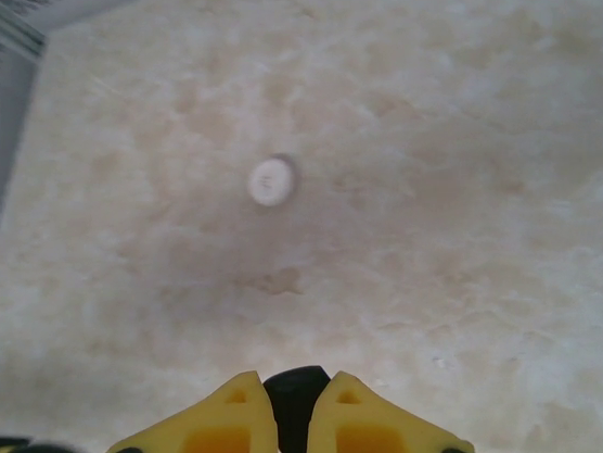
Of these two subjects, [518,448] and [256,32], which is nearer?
[518,448]

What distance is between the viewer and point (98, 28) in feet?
2.239

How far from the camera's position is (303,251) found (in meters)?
0.414

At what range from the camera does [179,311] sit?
1.499 feet

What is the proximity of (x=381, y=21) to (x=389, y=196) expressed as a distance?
0.638ft

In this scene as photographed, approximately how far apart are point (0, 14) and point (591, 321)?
928 mm

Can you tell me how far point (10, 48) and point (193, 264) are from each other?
607 millimetres

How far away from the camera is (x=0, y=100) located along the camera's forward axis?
0.730 metres

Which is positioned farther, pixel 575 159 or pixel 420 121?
pixel 420 121

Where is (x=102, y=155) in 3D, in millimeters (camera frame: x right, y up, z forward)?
(-277, 98, 589)

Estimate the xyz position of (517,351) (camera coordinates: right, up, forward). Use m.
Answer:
(0.160, -0.093, 0.315)

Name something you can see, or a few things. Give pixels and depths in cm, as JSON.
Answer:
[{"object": "black earbud", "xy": [297, 409], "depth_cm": 8.2}, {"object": "marble tabletop", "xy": [465, 193], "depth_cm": 36.4}]

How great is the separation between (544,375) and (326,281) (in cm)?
18.5

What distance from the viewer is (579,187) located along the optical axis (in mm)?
328

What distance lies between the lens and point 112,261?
1.715 feet

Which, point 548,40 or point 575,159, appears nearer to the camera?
point 575,159

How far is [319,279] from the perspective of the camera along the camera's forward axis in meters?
0.398

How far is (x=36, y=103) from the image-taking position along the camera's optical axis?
0.704 meters
